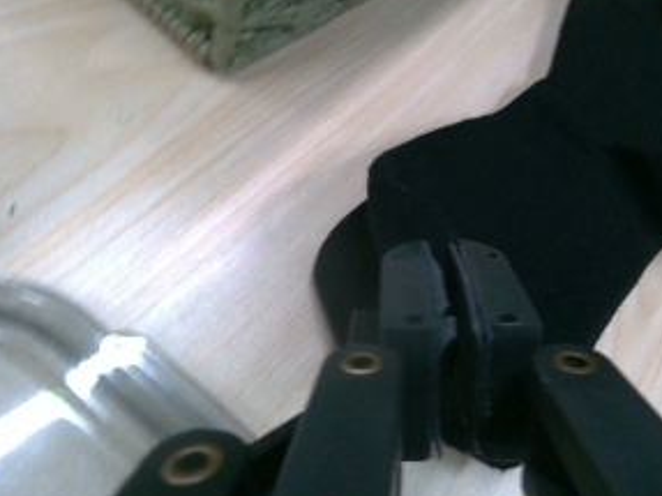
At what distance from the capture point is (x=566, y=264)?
16.1cm

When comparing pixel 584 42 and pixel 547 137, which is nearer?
pixel 547 137

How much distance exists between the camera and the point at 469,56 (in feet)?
0.66

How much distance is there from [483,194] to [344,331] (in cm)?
7.3

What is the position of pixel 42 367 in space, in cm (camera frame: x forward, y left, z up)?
(10.7, 5.7, -2.4)

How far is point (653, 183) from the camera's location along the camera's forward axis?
188mm

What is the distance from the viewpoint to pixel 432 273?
0.294 feet

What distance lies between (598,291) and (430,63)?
0.10m

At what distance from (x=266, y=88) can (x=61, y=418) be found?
0.10 m

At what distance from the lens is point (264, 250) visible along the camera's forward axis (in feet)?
0.44

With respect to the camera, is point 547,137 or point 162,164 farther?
point 547,137

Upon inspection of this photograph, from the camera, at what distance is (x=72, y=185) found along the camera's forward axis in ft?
0.41

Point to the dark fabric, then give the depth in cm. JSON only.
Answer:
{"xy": [559, 194], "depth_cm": 17.5}

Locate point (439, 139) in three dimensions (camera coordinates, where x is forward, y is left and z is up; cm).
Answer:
(17.0, -3.8, 3.7)

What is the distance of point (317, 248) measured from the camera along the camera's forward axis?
0.14 metres

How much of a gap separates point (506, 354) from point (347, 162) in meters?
0.10

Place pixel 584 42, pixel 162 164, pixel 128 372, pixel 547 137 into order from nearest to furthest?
pixel 128 372 < pixel 162 164 < pixel 547 137 < pixel 584 42

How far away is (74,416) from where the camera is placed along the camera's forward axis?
4.13 inches
